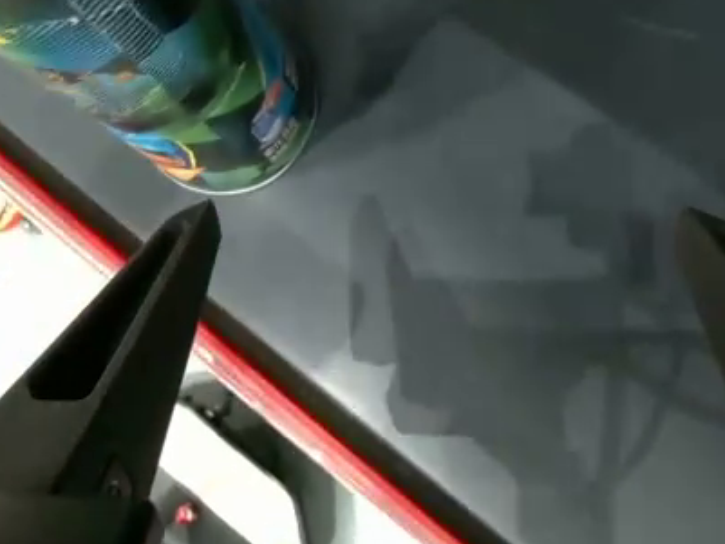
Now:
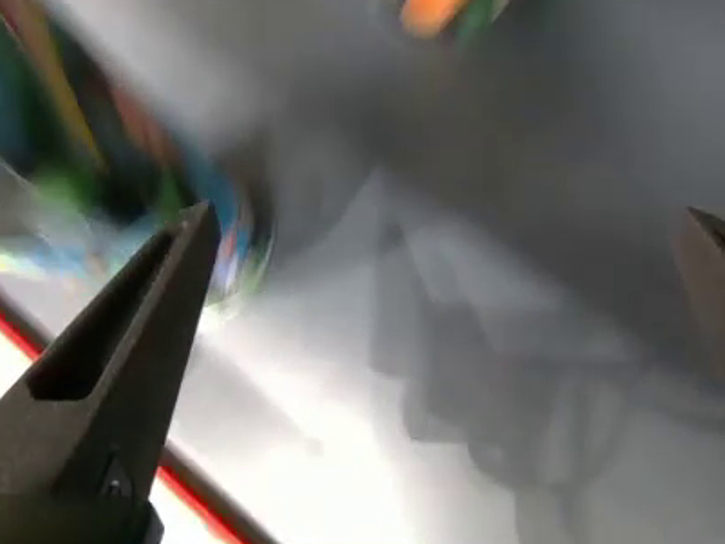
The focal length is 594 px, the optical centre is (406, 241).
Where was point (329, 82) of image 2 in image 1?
out of view
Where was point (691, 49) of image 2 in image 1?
out of view
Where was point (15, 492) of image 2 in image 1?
on the gripper
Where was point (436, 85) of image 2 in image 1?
out of view
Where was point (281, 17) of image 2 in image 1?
out of view
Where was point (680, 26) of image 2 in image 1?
out of view
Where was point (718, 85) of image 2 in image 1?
out of view
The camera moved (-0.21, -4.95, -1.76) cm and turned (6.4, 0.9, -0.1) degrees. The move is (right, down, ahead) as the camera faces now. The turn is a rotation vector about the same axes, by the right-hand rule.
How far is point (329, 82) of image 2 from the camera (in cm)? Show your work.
In image 1: out of view, so can't triangulate
Depth ≈ 28.4 cm
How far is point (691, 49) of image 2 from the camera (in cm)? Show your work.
In image 1: out of view, so can't triangulate
Depth ≈ 26.6 cm
